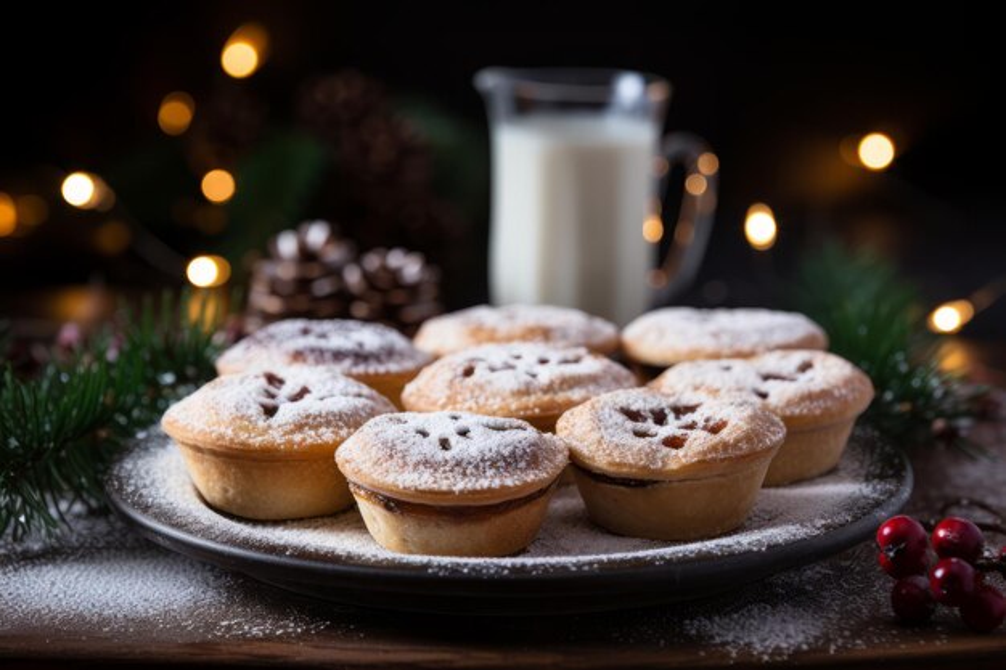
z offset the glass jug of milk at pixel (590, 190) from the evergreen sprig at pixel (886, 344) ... 179 millimetres
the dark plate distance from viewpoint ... 612 millimetres
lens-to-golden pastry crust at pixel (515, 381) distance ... 715 millimetres
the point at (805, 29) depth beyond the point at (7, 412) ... 544 millimetres
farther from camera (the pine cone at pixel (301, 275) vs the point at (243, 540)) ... The pine cone at pixel (301, 275)
